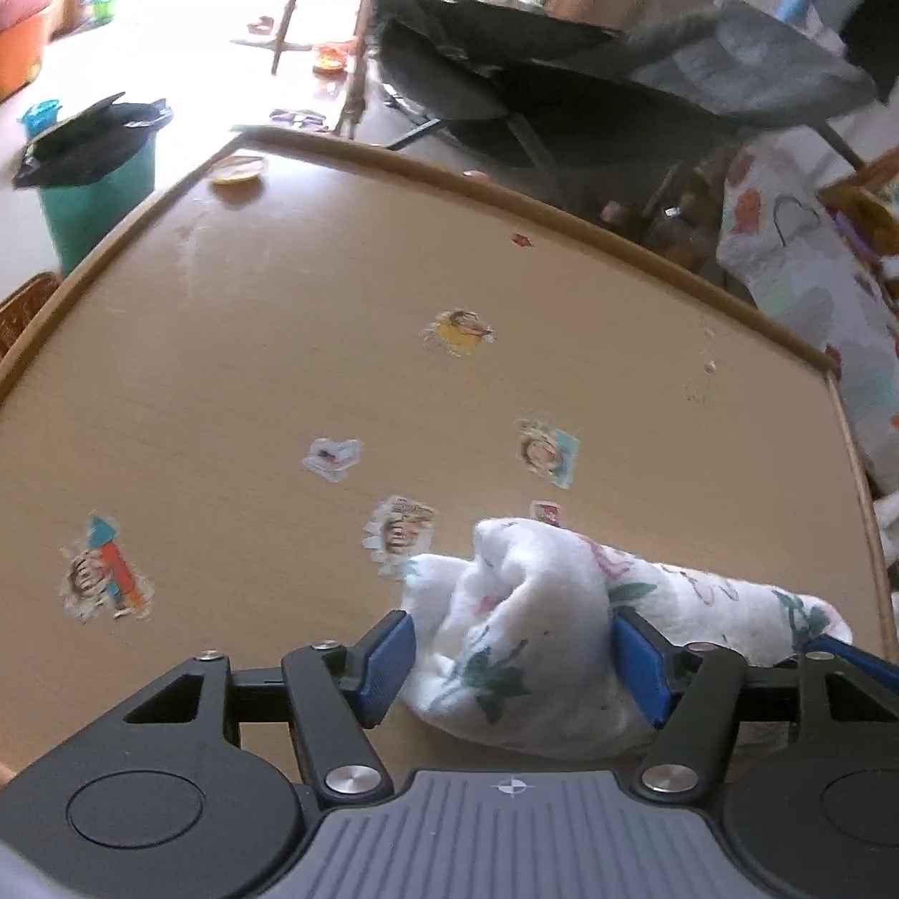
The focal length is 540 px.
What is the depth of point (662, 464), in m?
0.24
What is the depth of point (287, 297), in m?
0.21
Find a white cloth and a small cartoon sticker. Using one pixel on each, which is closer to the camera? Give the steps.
White cloth: at (514, 661), depth: about 12.5 cm
Small cartoon sticker: at (399, 531), depth: about 18.0 cm
Depths: 12.5 < 18.0
Answer: white cloth
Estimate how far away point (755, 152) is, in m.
0.91
